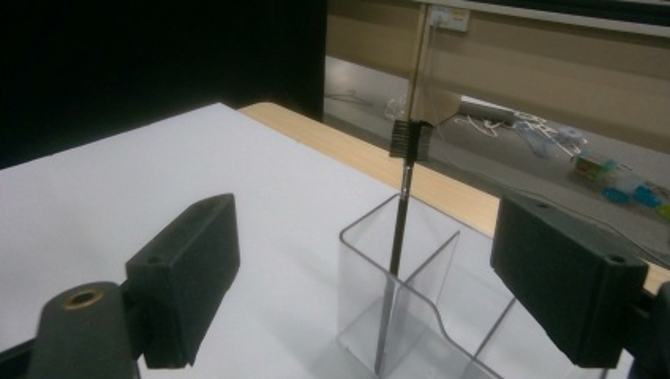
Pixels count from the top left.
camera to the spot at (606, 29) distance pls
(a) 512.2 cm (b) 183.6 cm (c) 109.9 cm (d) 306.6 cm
c

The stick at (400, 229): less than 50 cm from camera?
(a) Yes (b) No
a

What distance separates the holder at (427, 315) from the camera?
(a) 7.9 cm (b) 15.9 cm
b

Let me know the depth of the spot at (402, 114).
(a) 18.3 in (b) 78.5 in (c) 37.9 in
b

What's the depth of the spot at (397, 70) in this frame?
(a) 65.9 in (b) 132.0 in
a

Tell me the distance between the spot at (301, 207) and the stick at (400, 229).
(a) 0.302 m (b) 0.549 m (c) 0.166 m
c

